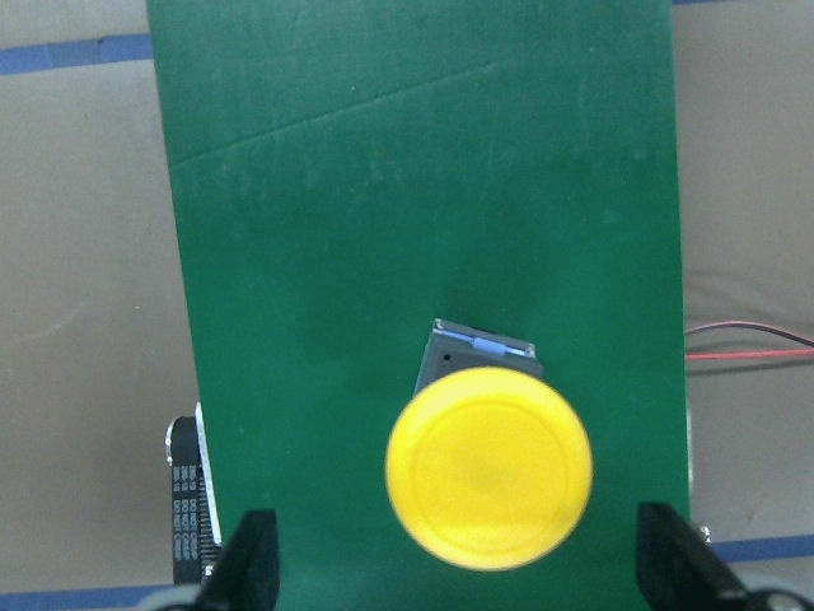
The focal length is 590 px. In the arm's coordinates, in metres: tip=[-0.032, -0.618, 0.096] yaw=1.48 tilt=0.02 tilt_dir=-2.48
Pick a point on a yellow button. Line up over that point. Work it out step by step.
Yellow button: pixel (490, 470)
Where the gripper would land: (454, 522)
Error right in the image ≈ 0.007 m
Error up in the image ≈ 0.024 m
Image right, in the arm's axes = (cos(yaw), sin(yaw)) = (cos(1.48), sin(1.48)) = (0.091, 0.996)
Image up, in the arm's axes = (-sin(yaw), cos(yaw)) = (-0.996, 0.091)
Move = error right × image right + error up × image up = 0.007 × (0.091, 0.996) + 0.024 × (-0.996, 0.091) = (-0.023, 0.009) m
Goal = tip + move = (-0.032, -0.618) + (-0.023, 0.009) = (-0.055, -0.609) m
Length of the move = √((-0.023)² + 0.009²) = 0.025 m
Lined up before the move (within 0.02 m)? 0.025 ≥ 0.02, so no
